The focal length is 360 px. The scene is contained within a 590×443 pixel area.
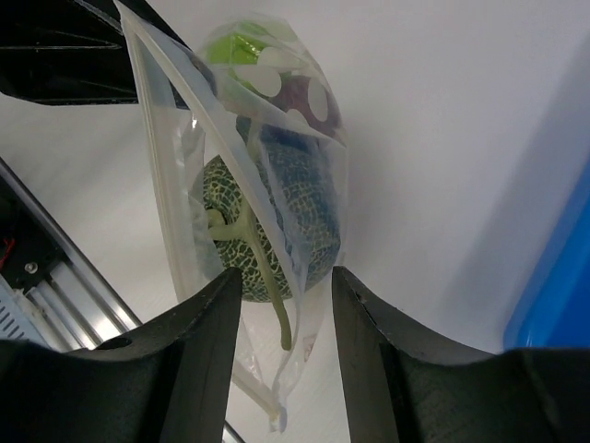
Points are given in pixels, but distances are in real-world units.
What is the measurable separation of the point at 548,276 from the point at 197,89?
0.834 ft

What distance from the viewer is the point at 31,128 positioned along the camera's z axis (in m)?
0.50

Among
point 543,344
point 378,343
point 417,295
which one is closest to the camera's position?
point 378,343

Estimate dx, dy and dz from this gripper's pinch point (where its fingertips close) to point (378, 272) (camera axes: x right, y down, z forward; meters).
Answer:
(0.092, 0.030, 0.232)

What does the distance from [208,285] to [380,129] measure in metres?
0.35

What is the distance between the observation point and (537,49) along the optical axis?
1.384 feet

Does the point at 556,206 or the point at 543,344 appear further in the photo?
the point at 556,206

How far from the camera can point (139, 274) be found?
0.42 m

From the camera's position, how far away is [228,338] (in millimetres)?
116

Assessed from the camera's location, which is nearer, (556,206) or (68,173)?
(556,206)

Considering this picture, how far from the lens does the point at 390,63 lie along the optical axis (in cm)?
44.4

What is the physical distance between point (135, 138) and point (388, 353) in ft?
1.57

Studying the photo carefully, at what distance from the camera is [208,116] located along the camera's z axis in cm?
13.7

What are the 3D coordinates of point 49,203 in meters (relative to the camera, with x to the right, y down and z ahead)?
(-0.318, -0.027, 0.462)

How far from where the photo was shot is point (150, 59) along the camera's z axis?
0.443ft

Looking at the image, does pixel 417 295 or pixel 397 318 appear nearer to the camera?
pixel 397 318

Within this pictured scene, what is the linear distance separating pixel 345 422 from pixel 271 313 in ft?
0.42

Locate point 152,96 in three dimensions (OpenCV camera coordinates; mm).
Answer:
(-55, -49, 137)

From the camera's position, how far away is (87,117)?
48.9cm

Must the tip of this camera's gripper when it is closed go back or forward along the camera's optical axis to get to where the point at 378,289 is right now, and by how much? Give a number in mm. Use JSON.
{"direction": "forward", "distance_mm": 228}

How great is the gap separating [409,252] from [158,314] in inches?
11.20

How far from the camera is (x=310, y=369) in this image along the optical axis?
1.201 ft

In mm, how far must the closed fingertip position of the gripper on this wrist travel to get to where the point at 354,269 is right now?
247

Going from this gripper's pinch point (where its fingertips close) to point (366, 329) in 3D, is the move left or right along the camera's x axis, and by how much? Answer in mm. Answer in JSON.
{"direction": "right", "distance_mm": 21}

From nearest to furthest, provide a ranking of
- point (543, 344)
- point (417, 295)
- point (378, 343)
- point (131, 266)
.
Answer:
point (378, 343) → point (543, 344) → point (417, 295) → point (131, 266)

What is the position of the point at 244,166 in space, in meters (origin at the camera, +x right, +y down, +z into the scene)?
(-0.020, -0.023, 0.141)

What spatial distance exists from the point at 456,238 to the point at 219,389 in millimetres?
336
